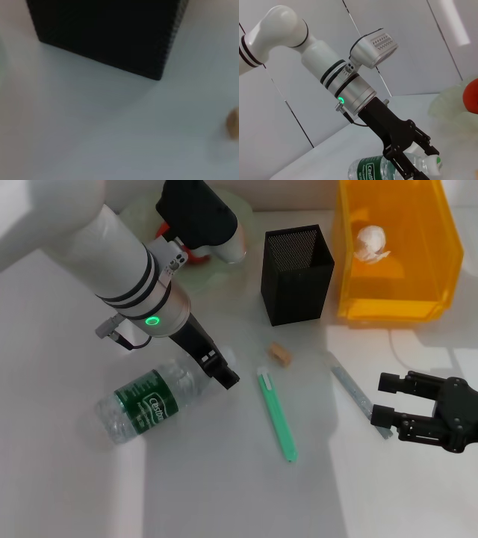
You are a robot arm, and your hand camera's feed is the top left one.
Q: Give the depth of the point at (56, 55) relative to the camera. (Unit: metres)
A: 0.26
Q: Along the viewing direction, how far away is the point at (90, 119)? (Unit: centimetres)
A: 24
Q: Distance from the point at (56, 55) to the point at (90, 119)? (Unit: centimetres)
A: 4
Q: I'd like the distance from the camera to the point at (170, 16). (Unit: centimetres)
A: 19
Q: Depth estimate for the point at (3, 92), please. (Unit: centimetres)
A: 25
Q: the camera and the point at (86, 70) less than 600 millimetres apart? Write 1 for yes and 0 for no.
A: 1
